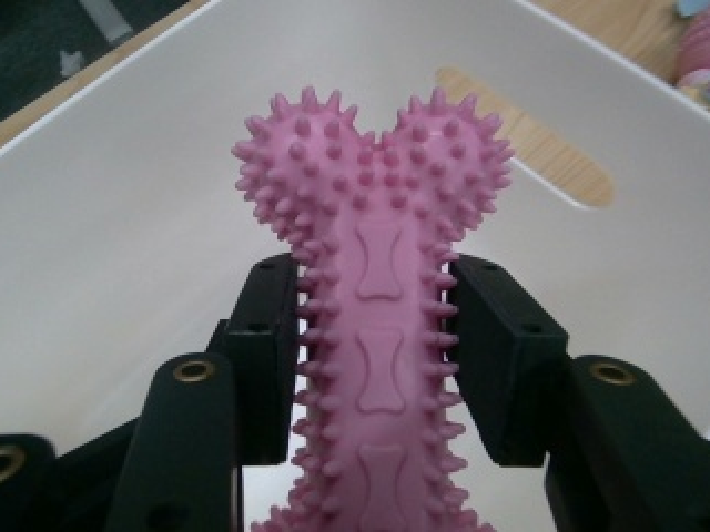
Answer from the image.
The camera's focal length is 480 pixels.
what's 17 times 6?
17 times 6 is 102.
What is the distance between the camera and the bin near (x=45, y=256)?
~17.4 centimeters
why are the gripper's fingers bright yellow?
they aren't yellow, the gripper's fingers are black.
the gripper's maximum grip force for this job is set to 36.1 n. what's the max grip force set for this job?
the max grip force is set to 36.1 n.
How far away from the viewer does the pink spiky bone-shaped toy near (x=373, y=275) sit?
~7.8 centimeters
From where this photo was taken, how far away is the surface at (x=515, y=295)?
~8.4 centimeters
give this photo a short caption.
gripper holding a pink spiky bone toy
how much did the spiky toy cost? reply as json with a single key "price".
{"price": "can't tell from the photo"}
